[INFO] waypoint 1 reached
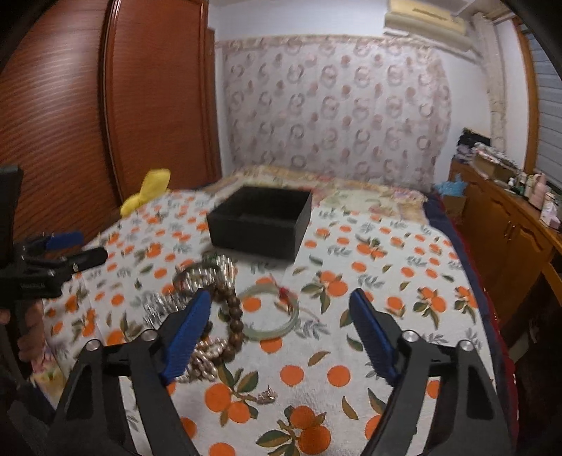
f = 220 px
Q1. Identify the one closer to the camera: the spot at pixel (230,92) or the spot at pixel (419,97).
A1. spot at pixel (419,97)

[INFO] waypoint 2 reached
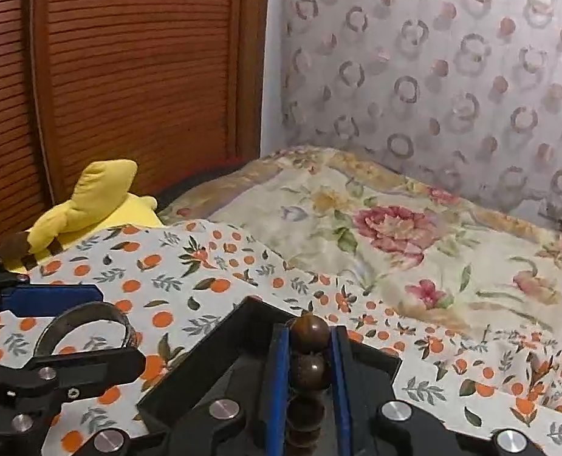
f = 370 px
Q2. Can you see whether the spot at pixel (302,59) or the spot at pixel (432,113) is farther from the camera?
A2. spot at pixel (302,59)

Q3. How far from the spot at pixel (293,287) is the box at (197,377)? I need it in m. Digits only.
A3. 0.46

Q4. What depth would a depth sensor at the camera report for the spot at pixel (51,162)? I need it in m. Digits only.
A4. 0.77

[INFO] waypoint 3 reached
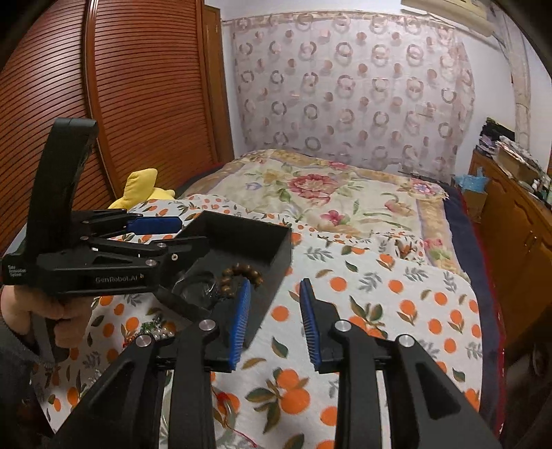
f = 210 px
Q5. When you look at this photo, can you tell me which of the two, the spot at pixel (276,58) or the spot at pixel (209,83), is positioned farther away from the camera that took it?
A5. spot at pixel (276,58)

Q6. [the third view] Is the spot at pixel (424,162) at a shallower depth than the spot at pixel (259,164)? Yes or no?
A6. No.

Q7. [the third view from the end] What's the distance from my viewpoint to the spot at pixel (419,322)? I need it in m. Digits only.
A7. 0.20

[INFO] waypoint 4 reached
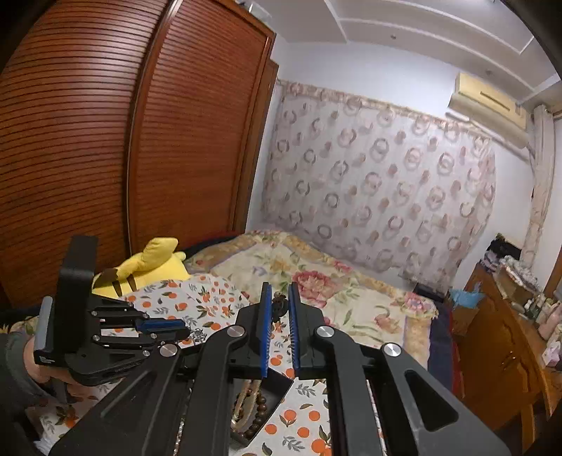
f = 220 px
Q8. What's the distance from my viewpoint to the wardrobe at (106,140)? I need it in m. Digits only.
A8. 0.56

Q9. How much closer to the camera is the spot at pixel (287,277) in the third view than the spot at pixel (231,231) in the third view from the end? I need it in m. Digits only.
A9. 0.52

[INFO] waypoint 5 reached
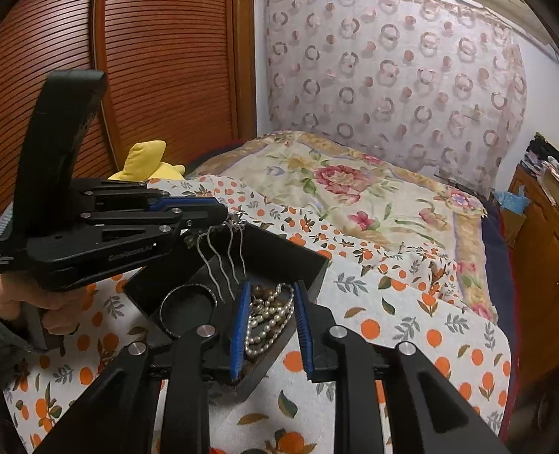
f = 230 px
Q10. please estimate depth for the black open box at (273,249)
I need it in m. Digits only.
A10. 0.21

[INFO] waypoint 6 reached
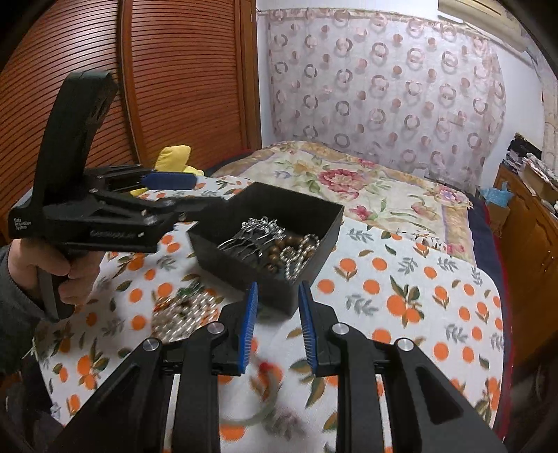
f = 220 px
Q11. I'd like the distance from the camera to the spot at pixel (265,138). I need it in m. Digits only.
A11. 2.26

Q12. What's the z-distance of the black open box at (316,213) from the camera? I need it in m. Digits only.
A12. 0.26

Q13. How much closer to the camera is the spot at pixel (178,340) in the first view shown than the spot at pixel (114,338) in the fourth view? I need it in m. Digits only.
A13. 0.07

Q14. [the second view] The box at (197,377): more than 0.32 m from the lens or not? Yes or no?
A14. No.

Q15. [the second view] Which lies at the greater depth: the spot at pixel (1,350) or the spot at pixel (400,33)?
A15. spot at pixel (400,33)

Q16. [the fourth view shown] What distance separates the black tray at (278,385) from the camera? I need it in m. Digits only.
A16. 0.30

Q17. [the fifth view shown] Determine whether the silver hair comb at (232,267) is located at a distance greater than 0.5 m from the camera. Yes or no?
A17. No.

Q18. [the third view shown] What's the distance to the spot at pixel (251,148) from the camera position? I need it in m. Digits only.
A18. 2.24

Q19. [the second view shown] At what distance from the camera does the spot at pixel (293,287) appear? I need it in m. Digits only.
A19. 0.70

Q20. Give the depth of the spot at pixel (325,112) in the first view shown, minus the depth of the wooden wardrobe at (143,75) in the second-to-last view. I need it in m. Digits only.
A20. 1.19

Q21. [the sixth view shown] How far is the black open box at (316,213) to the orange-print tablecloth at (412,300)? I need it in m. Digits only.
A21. 0.16

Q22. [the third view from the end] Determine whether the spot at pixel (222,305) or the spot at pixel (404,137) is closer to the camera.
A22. spot at pixel (222,305)

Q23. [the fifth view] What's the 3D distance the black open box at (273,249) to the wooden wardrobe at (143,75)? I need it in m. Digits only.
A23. 0.91

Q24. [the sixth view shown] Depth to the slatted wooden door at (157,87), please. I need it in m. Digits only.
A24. 0.65

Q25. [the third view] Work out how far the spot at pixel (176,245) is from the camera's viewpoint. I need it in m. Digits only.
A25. 0.15

